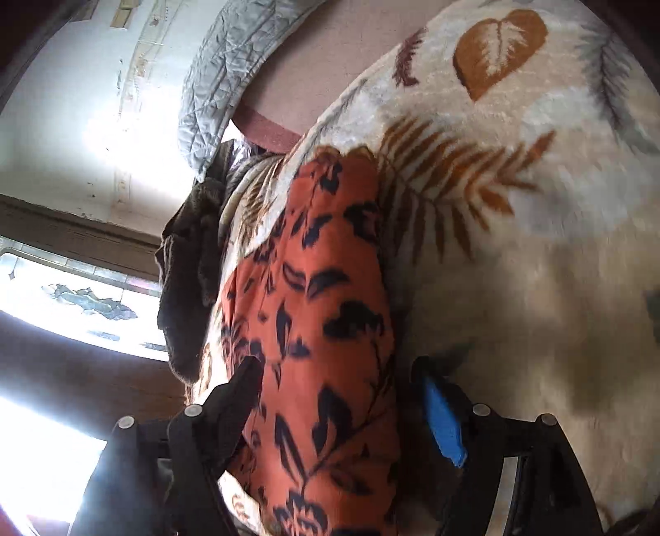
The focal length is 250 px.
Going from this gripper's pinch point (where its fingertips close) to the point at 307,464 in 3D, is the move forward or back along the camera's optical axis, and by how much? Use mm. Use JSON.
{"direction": "back", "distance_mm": 31}

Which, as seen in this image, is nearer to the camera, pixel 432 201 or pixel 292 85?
pixel 432 201

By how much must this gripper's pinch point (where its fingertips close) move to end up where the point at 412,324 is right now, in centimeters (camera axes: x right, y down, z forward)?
(4.6, -1.5, 1.9)

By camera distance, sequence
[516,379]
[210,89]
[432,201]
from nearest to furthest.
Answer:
[516,379] → [432,201] → [210,89]

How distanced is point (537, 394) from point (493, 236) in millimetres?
84

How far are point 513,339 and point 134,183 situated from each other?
1315 mm

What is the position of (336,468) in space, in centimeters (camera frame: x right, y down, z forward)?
(0.1, 8.0, 9.3)

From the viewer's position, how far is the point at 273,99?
386 mm

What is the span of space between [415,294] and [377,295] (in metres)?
0.035

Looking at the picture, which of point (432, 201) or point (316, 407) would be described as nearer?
point (316, 407)

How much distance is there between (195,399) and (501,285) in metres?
0.710

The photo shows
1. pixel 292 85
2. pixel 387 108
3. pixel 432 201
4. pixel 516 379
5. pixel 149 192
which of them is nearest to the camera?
pixel 516 379

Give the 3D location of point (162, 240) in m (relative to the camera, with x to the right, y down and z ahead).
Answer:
(-0.501, -0.145, 0.605)

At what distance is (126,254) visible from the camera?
922mm

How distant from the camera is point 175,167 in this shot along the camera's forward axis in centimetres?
79.1

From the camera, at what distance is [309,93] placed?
37.2cm

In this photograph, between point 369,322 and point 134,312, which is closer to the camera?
point 369,322

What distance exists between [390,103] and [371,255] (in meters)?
0.201

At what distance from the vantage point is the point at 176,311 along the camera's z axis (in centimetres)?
55.3

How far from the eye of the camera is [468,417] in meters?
0.069

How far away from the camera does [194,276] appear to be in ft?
1.895

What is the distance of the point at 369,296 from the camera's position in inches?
5.01

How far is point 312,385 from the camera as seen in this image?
4.32 inches

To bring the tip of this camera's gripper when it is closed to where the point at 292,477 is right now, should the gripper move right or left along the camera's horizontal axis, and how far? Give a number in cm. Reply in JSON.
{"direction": "left", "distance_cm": 2.3}

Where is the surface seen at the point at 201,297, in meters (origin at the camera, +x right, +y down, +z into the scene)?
(-0.343, 0.020, 0.589)

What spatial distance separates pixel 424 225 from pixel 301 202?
87 millimetres

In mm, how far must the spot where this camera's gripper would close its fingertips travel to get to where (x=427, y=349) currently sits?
53
